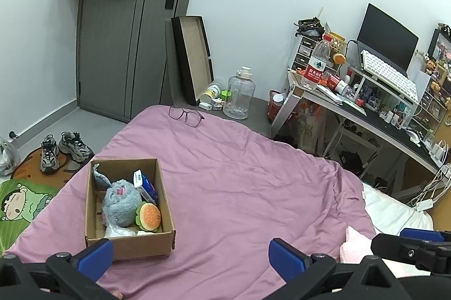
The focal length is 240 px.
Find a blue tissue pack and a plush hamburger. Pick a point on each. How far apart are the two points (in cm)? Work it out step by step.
Blue tissue pack: at (144, 186), depth ~ 51.4 cm
Plush hamburger: at (148, 213), depth ~ 48.9 cm
Offset across the image ~ 5.5 cm
Depth offset = 51.4 - 48.9 = 2.5 cm
Straight-line distance = sqrt(offset across the image**2 + depth offset**2) = sqrt(5.5**2 + 2.5**2) = 6.0 cm
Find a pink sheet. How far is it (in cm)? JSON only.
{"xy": [240, 189], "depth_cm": 65.1}
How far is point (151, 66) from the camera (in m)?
1.378
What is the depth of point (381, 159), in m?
1.178
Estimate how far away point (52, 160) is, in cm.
115.7
